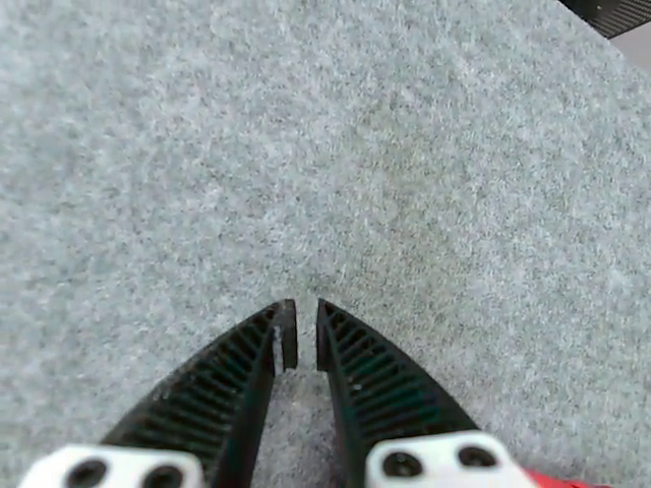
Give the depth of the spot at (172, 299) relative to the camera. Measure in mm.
Looks like 146 millimeters.
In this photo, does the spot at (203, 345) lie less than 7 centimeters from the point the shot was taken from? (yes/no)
No.
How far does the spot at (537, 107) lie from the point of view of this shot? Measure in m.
I'd say 0.210 meters.
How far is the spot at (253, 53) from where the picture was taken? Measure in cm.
I'd say 16.0 centimeters.
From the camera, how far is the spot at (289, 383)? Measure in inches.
About 6.2 inches.
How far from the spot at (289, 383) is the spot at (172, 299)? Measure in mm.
They're about 49 millimeters apart.
